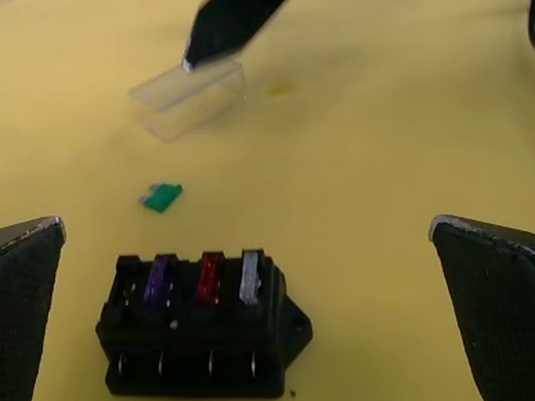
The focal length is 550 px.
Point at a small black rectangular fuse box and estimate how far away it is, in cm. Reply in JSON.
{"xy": [201, 328], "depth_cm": 17.5}
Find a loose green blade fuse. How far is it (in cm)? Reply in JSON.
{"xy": [162, 195], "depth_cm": 27.7}
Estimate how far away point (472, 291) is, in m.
0.088
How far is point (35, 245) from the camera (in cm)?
8.7
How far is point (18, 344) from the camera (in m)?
0.078
